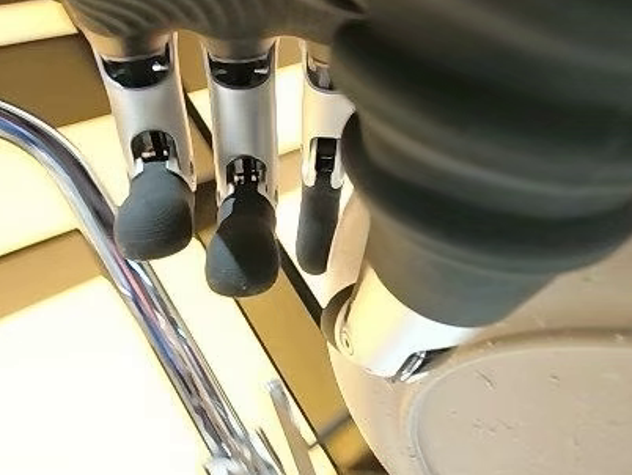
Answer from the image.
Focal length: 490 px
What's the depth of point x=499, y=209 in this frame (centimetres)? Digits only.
6.2
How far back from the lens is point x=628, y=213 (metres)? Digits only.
0.066
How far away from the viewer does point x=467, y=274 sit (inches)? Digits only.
2.8
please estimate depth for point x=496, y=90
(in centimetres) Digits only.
5.5
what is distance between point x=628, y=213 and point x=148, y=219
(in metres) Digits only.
0.104
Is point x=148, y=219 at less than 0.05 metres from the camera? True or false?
false
